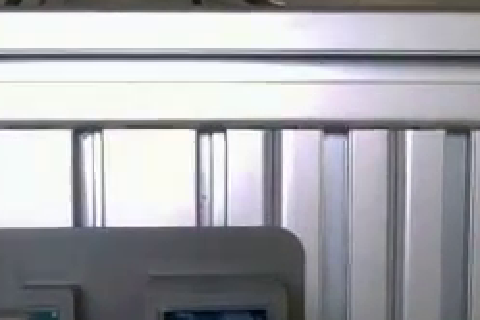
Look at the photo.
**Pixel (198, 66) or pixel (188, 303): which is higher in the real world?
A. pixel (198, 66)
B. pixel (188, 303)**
B

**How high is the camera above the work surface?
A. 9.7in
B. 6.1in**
A

